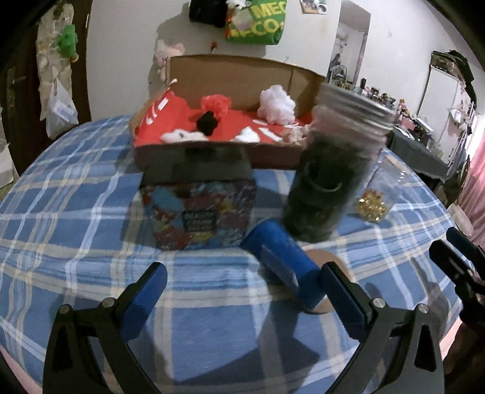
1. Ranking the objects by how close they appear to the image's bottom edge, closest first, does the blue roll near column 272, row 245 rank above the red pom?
yes
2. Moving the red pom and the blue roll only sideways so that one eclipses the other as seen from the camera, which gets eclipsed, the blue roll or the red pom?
the red pom
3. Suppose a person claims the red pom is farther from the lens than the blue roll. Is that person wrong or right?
right
